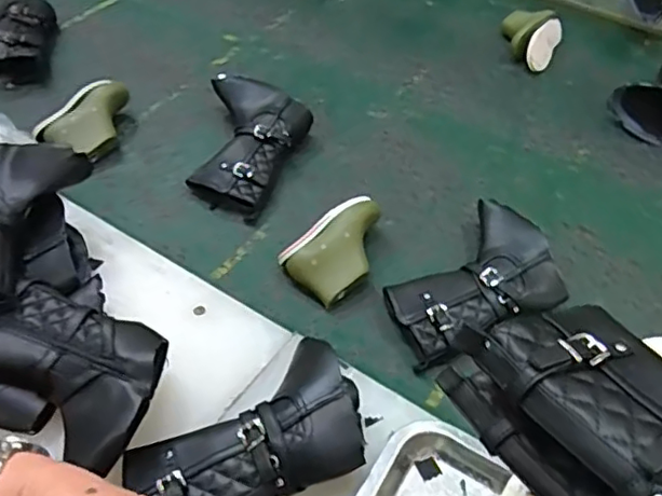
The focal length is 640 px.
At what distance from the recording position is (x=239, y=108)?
0.85m

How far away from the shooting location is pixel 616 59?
3.390ft

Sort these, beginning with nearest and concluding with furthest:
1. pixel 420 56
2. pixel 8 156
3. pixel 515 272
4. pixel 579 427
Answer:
1. pixel 579 427
2. pixel 8 156
3. pixel 515 272
4. pixel 420 56

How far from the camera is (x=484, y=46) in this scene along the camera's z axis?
1.03m

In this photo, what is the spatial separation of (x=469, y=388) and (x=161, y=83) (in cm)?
72.4

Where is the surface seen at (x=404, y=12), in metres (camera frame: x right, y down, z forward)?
(0.126, -0.404, 1.102)

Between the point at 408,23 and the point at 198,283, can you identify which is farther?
the point at 408,23

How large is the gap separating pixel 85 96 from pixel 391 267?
0.45m

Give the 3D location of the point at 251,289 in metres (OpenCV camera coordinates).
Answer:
(-0.087, 0.045, 0.698)

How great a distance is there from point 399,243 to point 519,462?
439 mm

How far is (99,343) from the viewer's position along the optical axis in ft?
1.73

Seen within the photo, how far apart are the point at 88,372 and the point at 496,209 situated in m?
0.47

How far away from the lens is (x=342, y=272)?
2.253 feet

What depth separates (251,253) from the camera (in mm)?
743

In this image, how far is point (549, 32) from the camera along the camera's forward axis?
3.386ft

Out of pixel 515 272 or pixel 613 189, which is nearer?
pixel 515 272

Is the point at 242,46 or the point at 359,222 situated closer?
the point at 359,222

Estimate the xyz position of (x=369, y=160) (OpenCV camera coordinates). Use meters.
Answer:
(0.051, -0.116, 0.848)

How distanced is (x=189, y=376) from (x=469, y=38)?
0.73 metres

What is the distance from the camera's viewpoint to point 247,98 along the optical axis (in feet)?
2.79

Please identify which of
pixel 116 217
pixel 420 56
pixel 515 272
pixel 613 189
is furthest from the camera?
pixel 420 56

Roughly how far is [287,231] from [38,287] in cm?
29.0

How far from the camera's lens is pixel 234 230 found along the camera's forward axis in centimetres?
76.5
